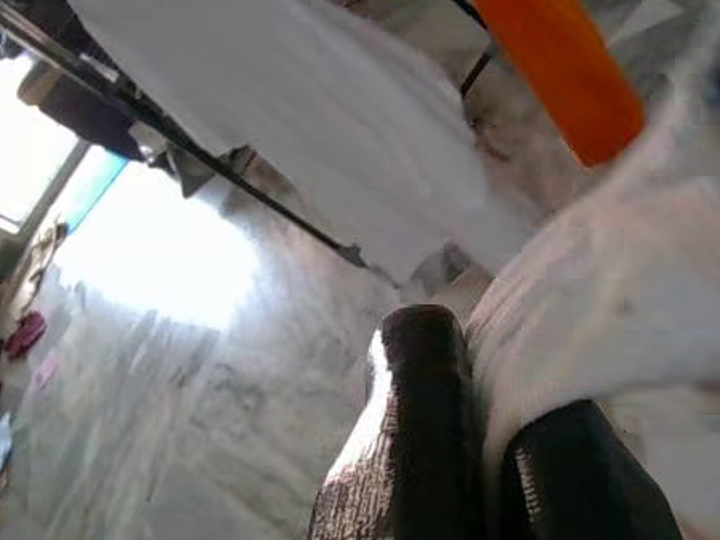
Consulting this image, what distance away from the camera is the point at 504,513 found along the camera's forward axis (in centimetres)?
6.1

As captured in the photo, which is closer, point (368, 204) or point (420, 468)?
point (420, 468)

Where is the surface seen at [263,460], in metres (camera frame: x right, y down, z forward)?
(-0.183, 0.370, 1.258)

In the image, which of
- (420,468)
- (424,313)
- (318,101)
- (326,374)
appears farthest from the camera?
(326,374)

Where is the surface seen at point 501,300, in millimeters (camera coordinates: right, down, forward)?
(18, 4, 82)

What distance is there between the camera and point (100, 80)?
47.32 inches

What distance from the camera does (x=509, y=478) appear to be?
0.202 ft

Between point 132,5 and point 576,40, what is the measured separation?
51.3 centimetres

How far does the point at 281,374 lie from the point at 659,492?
4.294 ft

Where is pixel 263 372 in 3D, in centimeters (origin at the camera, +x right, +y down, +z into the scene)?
(-19.8, 21.8, 138.0)

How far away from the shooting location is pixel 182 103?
813 millimetres

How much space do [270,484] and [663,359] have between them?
4.005 feet

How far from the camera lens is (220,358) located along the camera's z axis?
4.972 ft

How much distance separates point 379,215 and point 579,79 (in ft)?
1.039

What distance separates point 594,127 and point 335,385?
2.125 feet

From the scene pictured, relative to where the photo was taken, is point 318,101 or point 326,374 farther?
point 326,374

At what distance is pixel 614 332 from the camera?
7.3cm

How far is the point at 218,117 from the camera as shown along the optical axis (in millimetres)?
818

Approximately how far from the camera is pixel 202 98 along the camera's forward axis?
31.32 inches

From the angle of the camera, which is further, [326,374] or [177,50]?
[326,374]

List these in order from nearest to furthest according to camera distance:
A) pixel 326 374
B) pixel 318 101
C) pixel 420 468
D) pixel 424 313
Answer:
pixel 420 468
pixel 424 313
pixel 318 101
pixel 326 374

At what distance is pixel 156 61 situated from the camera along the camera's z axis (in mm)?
766

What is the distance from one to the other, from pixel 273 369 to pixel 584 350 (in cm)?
132.5
